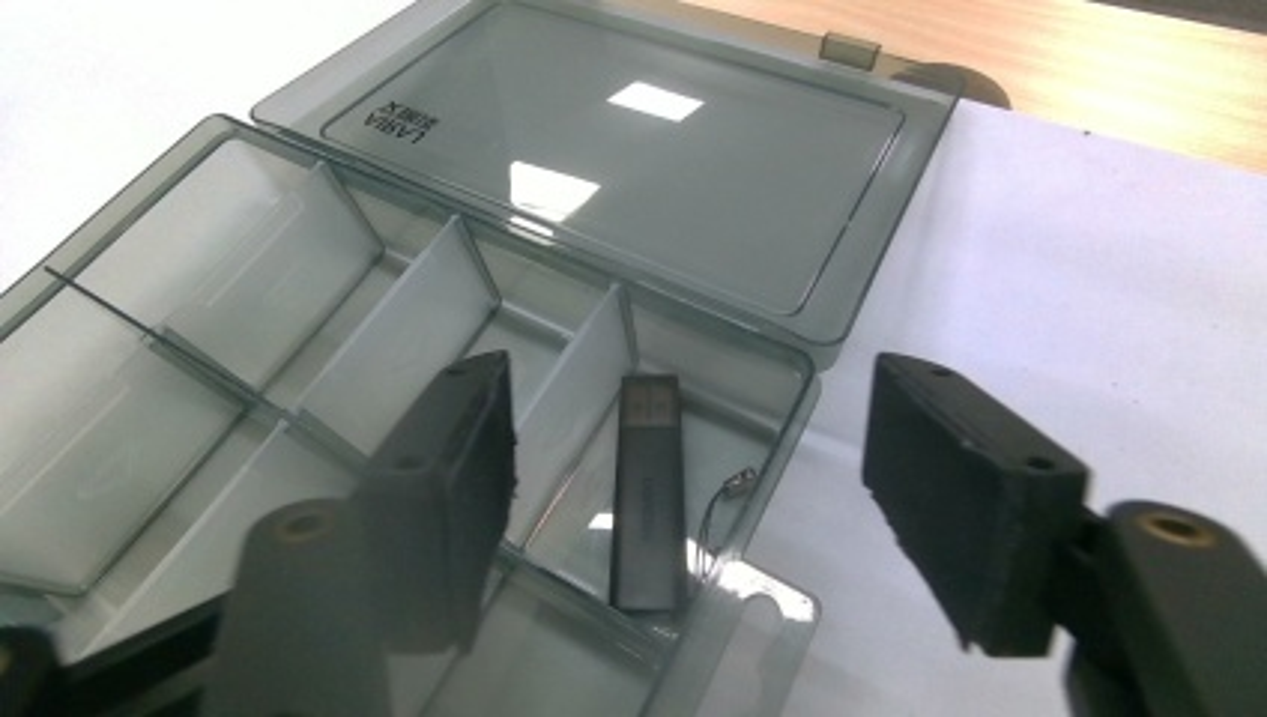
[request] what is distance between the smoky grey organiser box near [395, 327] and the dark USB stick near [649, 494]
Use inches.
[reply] It's about 2.9in.
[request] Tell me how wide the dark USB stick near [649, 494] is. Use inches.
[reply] The dark USB stick near [649, 494]: about 0.6in.
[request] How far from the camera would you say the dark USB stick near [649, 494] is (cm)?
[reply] Estimated at 15.7cm.
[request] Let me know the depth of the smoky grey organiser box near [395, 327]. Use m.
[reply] About 0.161m.
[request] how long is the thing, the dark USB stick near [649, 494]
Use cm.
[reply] 6.0cm end to end.
